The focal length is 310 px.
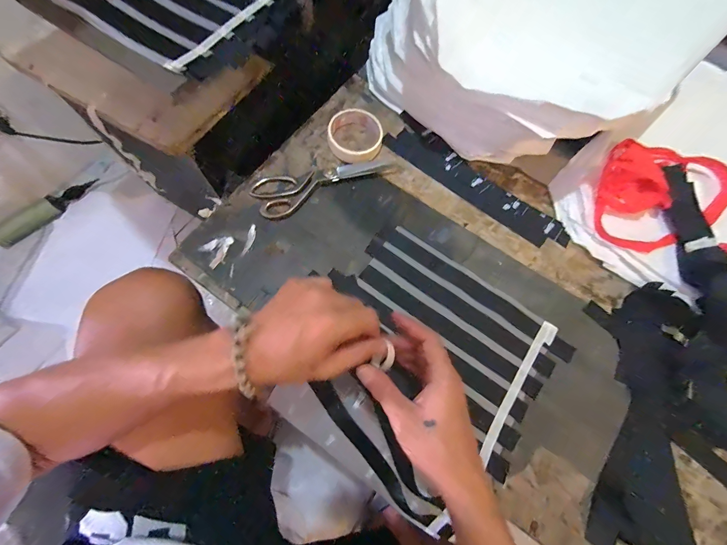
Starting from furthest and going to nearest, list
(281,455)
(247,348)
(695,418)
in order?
(281,455) > (695,418) > (247,348)

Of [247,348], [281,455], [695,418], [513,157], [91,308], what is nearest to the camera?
[247,348]

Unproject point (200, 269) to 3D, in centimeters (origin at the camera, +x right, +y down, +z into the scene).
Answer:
(-22.6, -0.5, 43.4)

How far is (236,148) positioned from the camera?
1.847ft

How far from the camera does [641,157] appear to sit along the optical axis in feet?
1.58

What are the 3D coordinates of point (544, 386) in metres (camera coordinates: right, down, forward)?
(0.236, 0.149, 0.407)

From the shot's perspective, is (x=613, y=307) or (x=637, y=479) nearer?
(x=637, y=479)

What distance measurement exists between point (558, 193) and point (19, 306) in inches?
48.38

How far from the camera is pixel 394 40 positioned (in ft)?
1.67

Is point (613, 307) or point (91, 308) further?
point (613, 307)

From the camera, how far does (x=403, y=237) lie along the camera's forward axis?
476mm

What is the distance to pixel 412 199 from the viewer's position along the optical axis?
1.628 feet

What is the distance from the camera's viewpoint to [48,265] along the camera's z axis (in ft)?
2.73

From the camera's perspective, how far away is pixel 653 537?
34.9 centimetres

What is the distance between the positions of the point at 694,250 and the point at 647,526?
1.206 feet

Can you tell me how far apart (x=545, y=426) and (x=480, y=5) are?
0.56 meters

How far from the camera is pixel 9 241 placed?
0.82 m

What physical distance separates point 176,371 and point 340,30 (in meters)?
0.58

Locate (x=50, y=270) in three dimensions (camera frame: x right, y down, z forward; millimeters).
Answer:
(-831, -6, 831)

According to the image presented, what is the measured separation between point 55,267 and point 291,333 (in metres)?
0.97

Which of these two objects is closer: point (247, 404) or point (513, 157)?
point (247, 404)

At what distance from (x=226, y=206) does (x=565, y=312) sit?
52.0 centimetres

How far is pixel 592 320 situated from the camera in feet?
1.46
